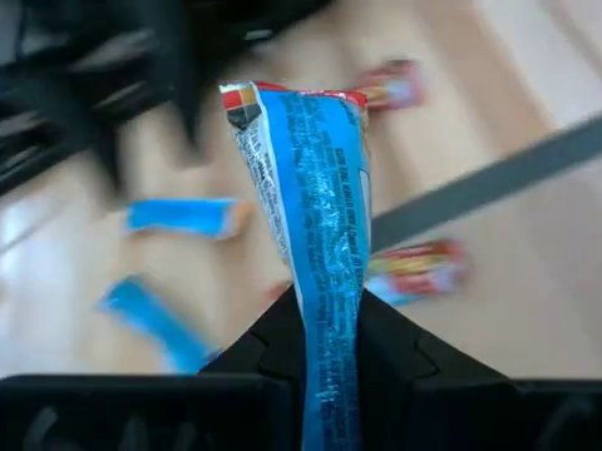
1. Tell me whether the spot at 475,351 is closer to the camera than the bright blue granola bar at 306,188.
no
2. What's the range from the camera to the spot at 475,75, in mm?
284
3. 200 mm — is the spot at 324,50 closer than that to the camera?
no
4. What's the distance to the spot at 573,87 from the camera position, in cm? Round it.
26
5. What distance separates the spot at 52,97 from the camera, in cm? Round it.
20
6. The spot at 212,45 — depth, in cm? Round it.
37
